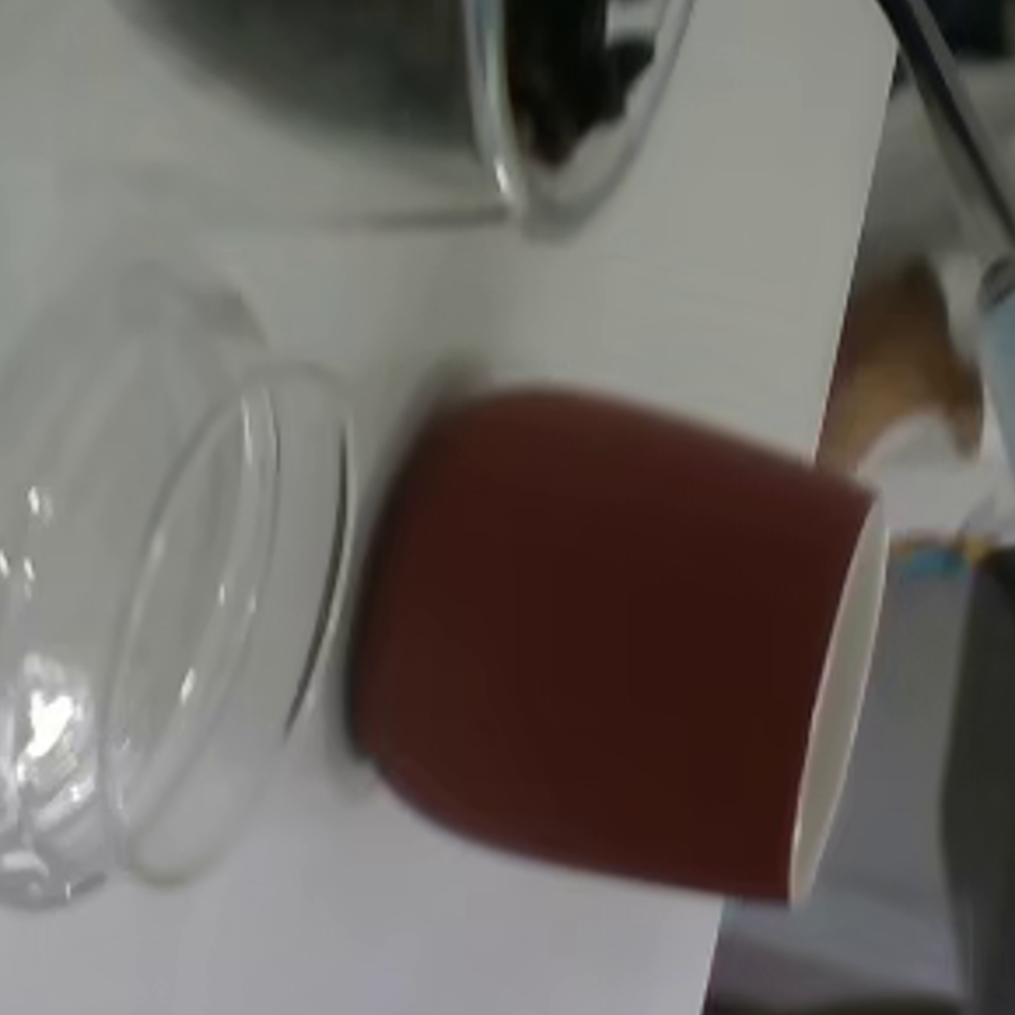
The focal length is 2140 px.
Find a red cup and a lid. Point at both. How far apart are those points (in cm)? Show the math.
Red cup: at (621, 610), depth ≈ 38.4 cm
Lid: at (148, 516), depth ≈ 31.3 cm
Gap in the image plane ≈ 8.2 cm
Depth gap = 38.4 - 31.3 = 7.1 cm
Total distance = √(gap in the image plane² + depth gap²) = √(8.2² + 7.1²) = 10.8 cm
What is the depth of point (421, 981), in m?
0.504
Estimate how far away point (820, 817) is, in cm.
42.7
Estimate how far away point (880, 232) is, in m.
1.061
